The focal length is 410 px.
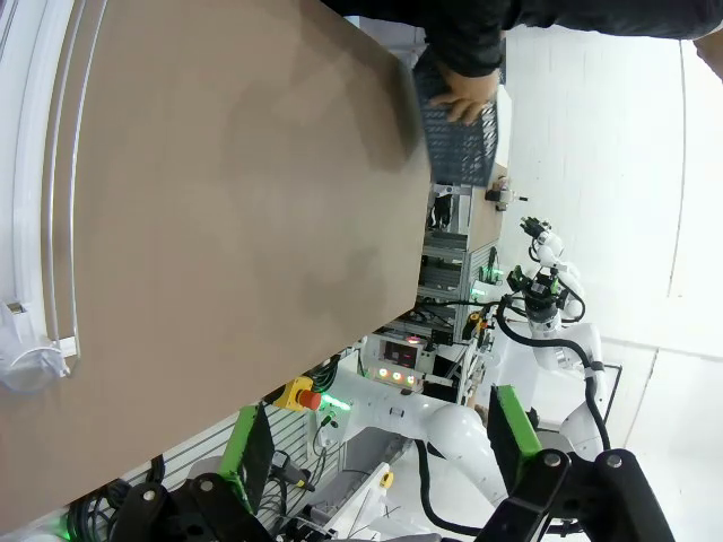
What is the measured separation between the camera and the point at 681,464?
338.4 centimetres

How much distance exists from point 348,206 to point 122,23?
1.610 ft

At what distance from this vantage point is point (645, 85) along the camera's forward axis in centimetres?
331.8

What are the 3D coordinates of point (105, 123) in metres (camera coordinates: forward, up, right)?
(0.287, 0.149, -0.234)

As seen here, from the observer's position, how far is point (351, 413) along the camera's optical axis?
0.97 meters

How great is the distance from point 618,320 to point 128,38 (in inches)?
181.40

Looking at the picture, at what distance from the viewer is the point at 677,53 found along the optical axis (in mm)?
3029

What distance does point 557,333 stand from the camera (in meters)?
0.95

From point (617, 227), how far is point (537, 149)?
121.3 cm

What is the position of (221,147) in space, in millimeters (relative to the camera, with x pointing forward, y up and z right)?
(422, 164, -168)

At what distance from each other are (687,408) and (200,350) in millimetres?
4928

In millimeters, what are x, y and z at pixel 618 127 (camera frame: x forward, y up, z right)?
(3564, 1771, 2658)

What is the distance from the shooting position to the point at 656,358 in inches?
142.76

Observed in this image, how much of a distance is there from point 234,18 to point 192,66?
90 millimetres

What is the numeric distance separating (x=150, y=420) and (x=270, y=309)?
23.2 centimetres

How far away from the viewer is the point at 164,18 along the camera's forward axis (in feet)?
0.99

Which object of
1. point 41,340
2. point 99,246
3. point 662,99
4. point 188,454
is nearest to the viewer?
point 41,340

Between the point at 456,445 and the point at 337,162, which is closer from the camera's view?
the point at 337,162

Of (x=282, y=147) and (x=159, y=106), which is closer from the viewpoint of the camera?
(x=159, y=106)

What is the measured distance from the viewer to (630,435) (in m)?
3.81

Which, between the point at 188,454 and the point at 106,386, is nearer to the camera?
the point at 106,386

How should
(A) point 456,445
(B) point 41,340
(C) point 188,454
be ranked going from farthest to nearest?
1. (A) point 456,445
2. (C) point 188,454
3. (B) point 41,340

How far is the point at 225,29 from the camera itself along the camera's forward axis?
0.37 meters
